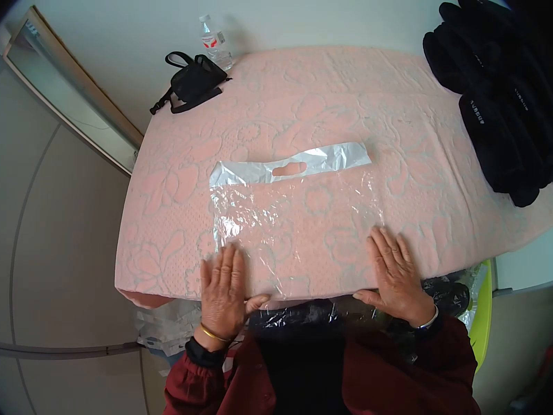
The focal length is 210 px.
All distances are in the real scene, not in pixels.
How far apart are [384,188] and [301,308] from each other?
0.270 m

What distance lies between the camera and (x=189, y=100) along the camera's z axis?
1.796 feet

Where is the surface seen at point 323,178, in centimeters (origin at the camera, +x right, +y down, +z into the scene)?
(9.1, -5.5, 39.6)

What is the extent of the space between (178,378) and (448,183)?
66.0 cm

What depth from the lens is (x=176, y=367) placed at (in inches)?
10.29

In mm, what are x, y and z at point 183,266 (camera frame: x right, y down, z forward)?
(-178, 113, 368)

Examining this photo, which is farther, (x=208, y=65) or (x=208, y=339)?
(x=208, y=65)

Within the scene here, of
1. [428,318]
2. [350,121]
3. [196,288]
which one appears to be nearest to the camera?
[428,318]

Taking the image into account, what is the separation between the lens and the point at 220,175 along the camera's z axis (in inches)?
15.00

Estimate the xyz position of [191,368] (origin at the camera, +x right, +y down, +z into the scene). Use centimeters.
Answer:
(-13.7, 26.8, 25.6)

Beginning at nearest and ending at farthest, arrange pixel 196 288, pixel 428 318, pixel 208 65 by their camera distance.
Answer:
1. pixel 428 318
2. pixel 196 288
3. pixel 208 65

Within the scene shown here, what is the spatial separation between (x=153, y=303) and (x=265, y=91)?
0.676m

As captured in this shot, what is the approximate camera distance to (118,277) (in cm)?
37.0

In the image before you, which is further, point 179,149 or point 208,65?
point 208,65

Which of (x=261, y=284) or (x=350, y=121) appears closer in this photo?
(x=261, y=284)

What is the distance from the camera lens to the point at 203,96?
1.793 feet

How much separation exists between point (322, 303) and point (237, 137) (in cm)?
39.1

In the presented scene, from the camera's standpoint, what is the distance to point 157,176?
18.14 inches

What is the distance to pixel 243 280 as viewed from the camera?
1.115ft

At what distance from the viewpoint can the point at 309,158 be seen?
0.380 metres

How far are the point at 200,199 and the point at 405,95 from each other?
24.33 inches

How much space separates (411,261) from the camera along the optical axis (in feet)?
1.005

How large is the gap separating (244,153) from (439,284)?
0.647 m
